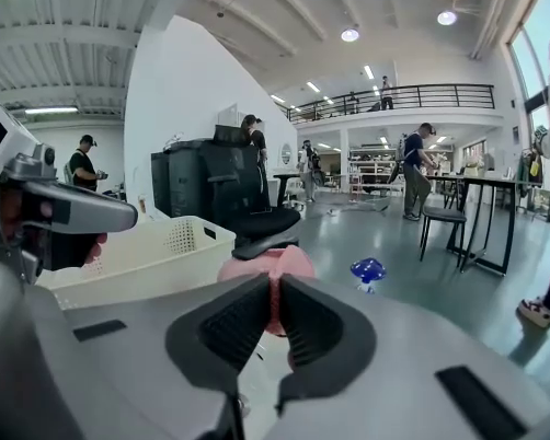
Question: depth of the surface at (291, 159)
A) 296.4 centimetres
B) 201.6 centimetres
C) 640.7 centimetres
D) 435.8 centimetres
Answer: D)

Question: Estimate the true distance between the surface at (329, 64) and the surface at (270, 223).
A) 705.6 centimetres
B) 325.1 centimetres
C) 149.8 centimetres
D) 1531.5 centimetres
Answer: A)

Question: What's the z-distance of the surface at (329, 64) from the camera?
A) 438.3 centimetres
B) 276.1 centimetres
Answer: A)

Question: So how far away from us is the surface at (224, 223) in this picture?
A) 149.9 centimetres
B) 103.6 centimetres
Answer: B)

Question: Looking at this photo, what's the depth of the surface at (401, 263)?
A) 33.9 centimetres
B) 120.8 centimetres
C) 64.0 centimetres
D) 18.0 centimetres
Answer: B)

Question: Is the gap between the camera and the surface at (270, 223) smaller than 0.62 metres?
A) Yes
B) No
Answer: B)

